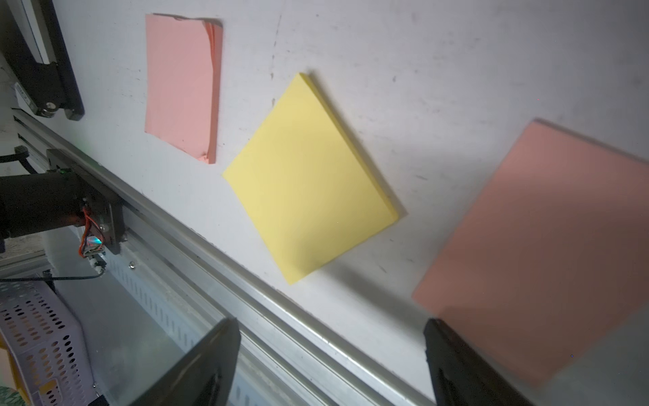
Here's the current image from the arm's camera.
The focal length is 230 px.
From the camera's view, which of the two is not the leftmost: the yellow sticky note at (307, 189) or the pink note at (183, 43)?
the yellow sticky note
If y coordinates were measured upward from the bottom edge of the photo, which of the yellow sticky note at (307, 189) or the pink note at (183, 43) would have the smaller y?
the yellow sticky note
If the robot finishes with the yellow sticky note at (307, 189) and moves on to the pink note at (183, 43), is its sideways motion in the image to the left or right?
left
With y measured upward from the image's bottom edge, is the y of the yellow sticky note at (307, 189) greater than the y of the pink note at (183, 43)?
no
